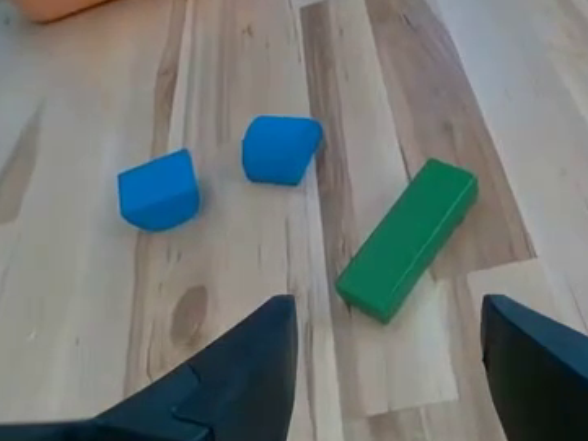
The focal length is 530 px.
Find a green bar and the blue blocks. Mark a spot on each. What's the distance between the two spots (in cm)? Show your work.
Green bar: at (408, 238), depth ≈ 22.0 cm
Blue blocks: at (158, 191), depth ≈ 26.0 cm
Offset in the image plane ≈ 11.9 cm
Depth offset = 26.0 − 22.0 = 4.0 cm
Total distance = √(offset in the image plane² + depth offset²) = √(11.9² + 4.0²) = 12.6 cm
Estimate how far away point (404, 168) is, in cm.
25.9
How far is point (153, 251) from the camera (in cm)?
26.7
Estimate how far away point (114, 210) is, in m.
0.291
